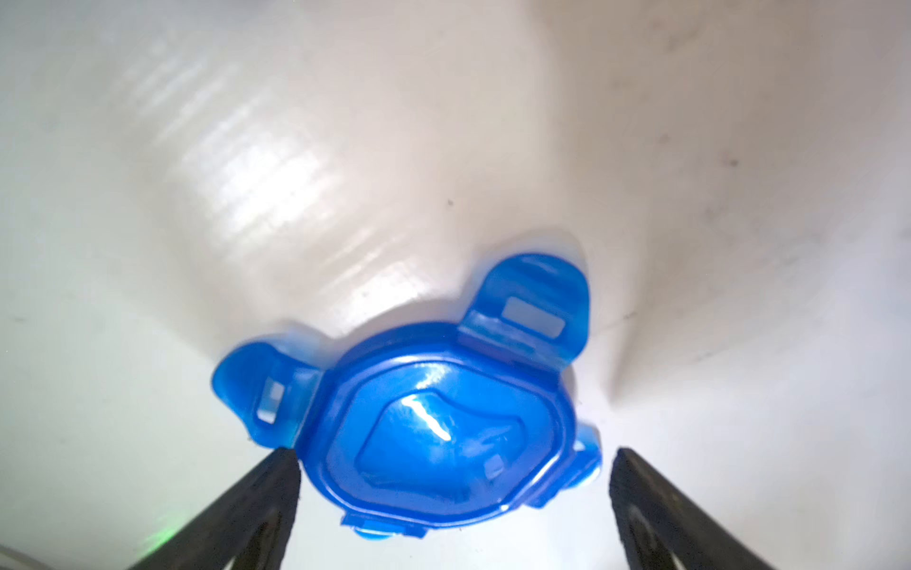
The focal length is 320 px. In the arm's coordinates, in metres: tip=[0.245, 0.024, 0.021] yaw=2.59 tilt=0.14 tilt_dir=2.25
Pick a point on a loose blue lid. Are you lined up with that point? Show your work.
Loose blue lid: at (438, 434)
Where the gripper would land: (452, 450)
Offset right in the picture ≈ -0.004 m
Offset up in the picture ≈ 0.007 m
Picture right, in the arm's axes = (cos(yaw), sin(yaw)) = (cos(2.59), sin(2.59)) = (-0.852, 0.524)
Picture up, in the arm's axes = (-sin(yaw), cos(yaw)) = (-0.524, -0.852)
Move = offset right * picture right + offset up * picture up = -0.004 * (-0.852, 0.524) + 0.007 * (-0.524, -0.852) = (0.000, -0.008) m
New position = tip + move = (0.245, 0.024) + (0.000, -0.008) = (0.245, 0.016) m
Distance to move = sqrt(0.000^2 + (-0.008)^2) = 0.008 m
Lined up (within 0.02 m)? 0.008 < 0.02, so yes
